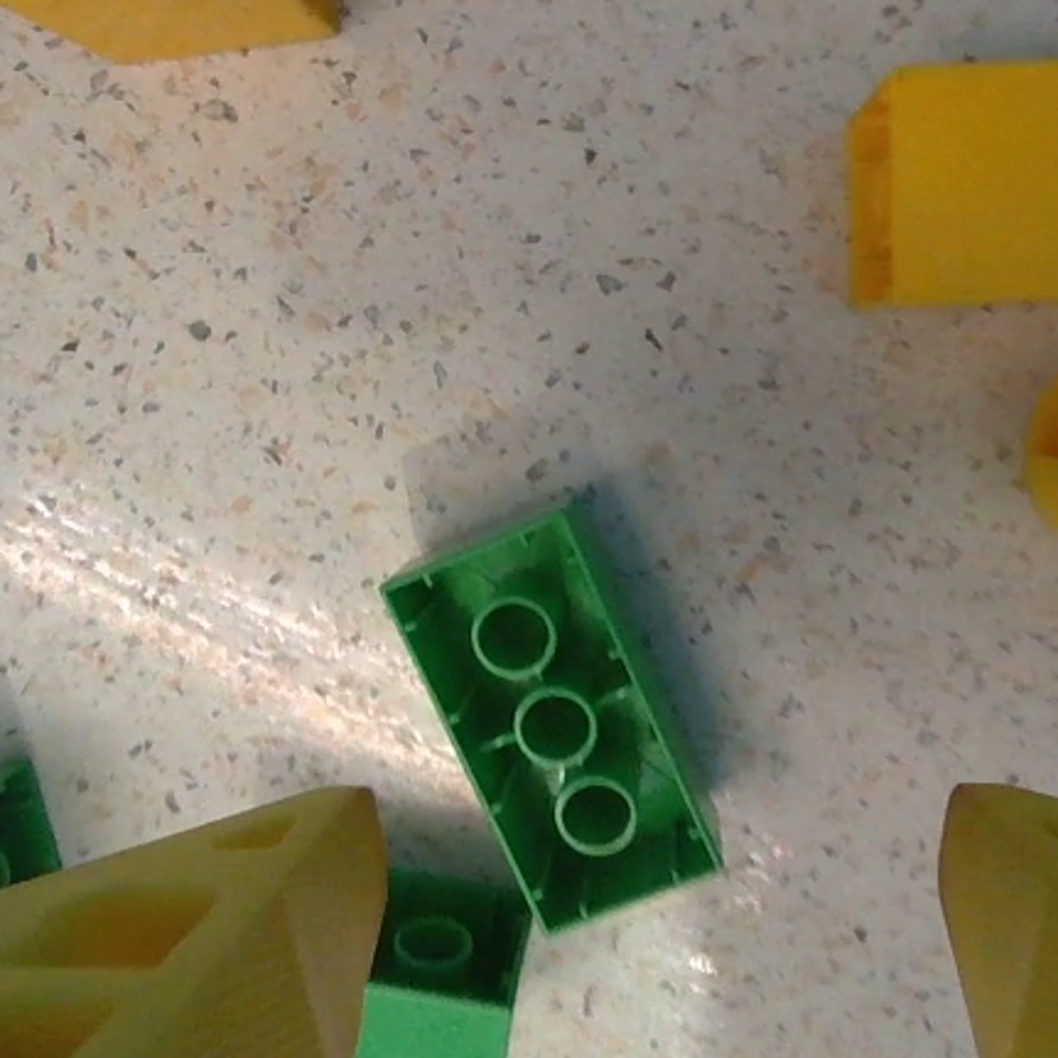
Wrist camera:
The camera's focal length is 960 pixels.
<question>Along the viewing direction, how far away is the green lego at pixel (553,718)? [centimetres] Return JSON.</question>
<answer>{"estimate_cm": 15.7}</answer>
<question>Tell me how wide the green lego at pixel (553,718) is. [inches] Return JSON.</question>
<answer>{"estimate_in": 1.3}</answer>
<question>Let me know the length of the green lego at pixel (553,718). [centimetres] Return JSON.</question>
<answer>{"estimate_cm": 6.3}</answer>
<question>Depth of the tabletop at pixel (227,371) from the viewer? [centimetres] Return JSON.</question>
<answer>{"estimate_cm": 16.5}</answer>
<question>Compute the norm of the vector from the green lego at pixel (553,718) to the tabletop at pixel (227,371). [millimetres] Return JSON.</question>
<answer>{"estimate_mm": 82}</answer>
